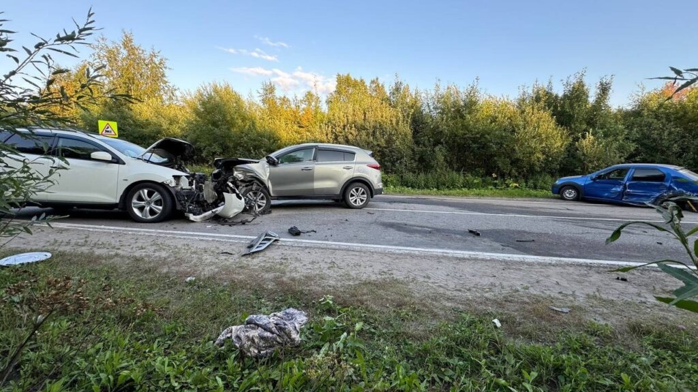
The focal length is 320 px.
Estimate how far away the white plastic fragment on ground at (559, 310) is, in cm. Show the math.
Edges: (549, 308), (570, 310)
True span ≈ 19.9 cm
Apparent span = √((570 − 549)² + (310 − 308)²) = 21 px
Distance = focal length × true span ÷ apparent span = 320 × 19.9 ÷ 21 = 303.2 cm
